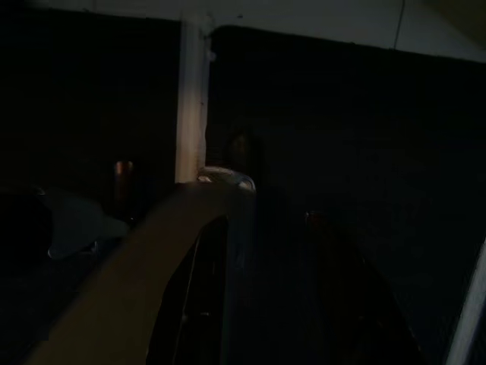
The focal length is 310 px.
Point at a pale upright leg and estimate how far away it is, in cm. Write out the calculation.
Position in the image: (190, 98)
Edges: (178, 97), (208, 98)
Span in pixels = √((208 − 178)² + (98 − 97)²) = 30 px
Physical span ≈ 6.0 cm
Depth = focal length × physical span ÷ span in pixels = 310 × 6.0 ÷ 30 = 62.0 cm
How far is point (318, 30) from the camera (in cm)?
59.2
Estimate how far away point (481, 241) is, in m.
0.654
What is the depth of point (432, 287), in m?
0.680
